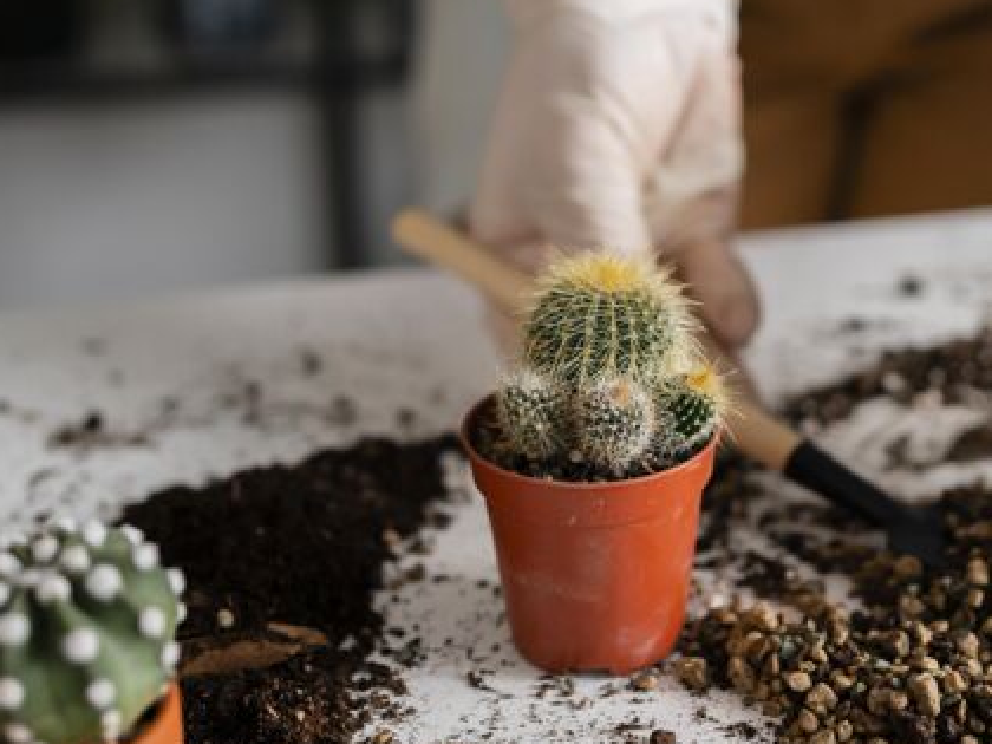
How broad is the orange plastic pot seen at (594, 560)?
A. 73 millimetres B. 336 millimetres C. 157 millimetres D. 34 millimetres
A.
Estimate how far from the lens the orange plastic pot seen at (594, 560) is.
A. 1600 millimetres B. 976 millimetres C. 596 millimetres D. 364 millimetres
C.
